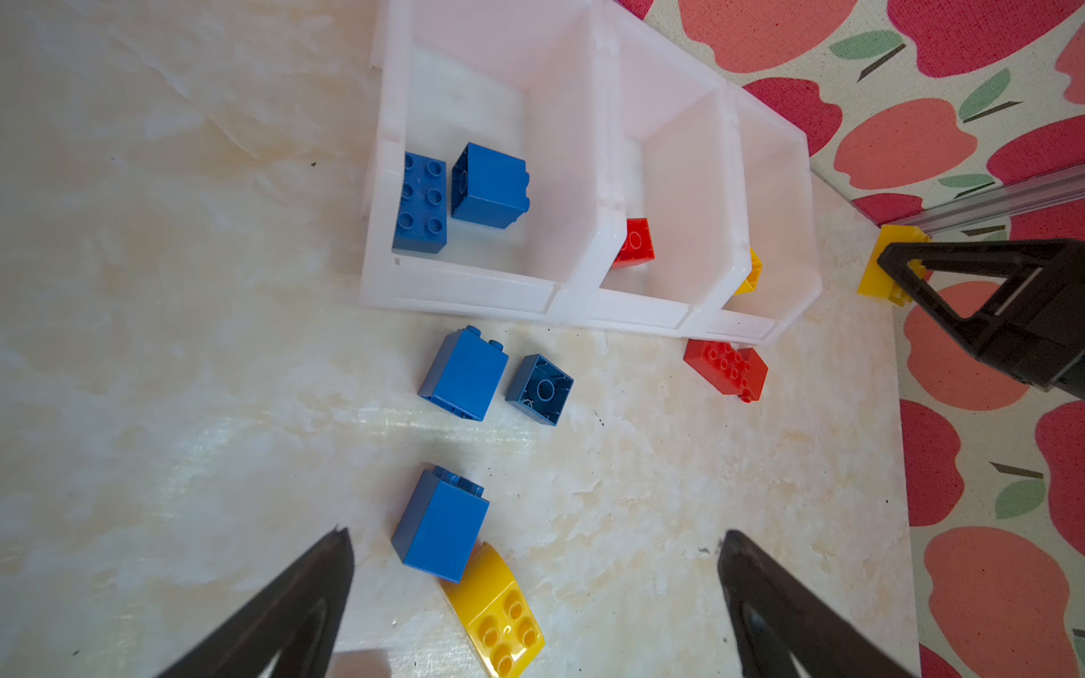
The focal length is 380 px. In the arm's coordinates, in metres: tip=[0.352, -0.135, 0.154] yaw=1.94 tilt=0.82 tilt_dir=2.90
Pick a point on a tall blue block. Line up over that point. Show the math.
Tall blue block: pixel (461, 382)
Spot straight below the gripper: (406, 468)
Gap right in the picture: about 0.019 m
Gap up in the picture: about 0.043 m
Picture right, in the arm's axes = (cos(yaw), sin(yaw)) = (cos(1.94), sin(1.94)) = (-0.361, 0.933)
Picture up, in the arm's axes = (-sin(yaw), cos(yaw)) = (-0.933, -0.361)
Move = gap right * picture right + gap up * picture up = 0.019 * (-0.361, 0.933) + 0.043 * (-0.933, -0.361) = (-0.047, 0.002) m
Target = tip + move = (0.352, -0.135) + (-0.047, 0.002) = (0.305, -0.133) m
Length of the move = sqrt((-0.047)^2 + 0.002^2) = 0.047 m
Lined up already (within 0.02 m)? 0.047 >= 0.02, so no
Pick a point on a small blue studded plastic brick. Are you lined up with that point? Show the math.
Small blue studded plastic brick: pixel (540, 387)
Spot straight below the gripper: (406, 468)
Gap right in the picture: about 0.079 m
Gap up in the picture: about 0.043 m
Picture right, in the arm's axes = (cos(yaw), sin(yaw)) = (cos(1.94), sin(1.94)) = (-0.361, 0.933)
Picture up, in the arm's axes = (-sin(yaw), cos(yaw)) = (-0.933, -0.361)
Move = gap right * picture right + gap up * picture up = 0.079 * (-0.361, 0.933) + 0.043 * (-0.933, -0.361) = (-0.069, 0.058) m
Target = tip + move = (0.352, -0.135) + (-0.069, 0.058) = (0.283, -0.077) m
Length of the move = sqrt((-0.069)^2 + 0.058^2) = 0.090 m
Lined up (within 0.02 m)? 0.090 >= 0.02, so no
